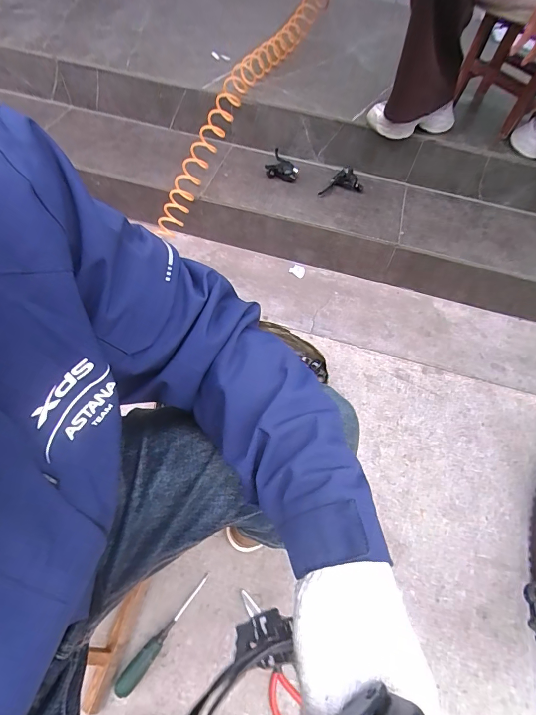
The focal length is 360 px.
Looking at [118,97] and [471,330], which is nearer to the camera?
[471,330]

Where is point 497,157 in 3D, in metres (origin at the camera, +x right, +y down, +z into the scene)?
(0.570, -0.495, 0.896)

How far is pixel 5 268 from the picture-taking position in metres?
0.202

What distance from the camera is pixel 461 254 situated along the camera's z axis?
0.963m

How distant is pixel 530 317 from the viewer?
1.025 meters

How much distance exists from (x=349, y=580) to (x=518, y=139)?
107.3cm

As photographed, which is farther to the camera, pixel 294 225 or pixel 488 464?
pixel 294 225

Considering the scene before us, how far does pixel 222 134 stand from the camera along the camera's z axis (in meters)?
1.127

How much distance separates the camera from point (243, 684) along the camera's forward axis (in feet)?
2.169

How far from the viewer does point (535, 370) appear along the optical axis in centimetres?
96.6

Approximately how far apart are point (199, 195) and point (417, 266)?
67.5 centimetres

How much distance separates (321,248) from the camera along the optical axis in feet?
3.592

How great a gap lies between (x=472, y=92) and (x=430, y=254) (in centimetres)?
40.3

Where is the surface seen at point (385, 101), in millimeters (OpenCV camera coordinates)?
(284, -620, 877)

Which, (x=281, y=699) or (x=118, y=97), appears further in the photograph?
(x=118, y=97)

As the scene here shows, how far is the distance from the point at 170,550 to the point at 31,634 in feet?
0.652

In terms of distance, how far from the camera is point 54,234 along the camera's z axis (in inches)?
8.27

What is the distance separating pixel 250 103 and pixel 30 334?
44.69 inches

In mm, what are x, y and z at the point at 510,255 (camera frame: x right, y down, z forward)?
(636, -267, 949)

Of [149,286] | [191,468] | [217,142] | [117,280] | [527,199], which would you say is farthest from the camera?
[217,142]

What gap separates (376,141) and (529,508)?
0.999 meters

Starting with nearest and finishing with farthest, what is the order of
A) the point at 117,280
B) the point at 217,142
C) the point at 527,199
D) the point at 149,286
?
the point at 117,280, the point at 149,286, the point at 527,199, the point at 217,142

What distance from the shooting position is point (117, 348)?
0.275 m
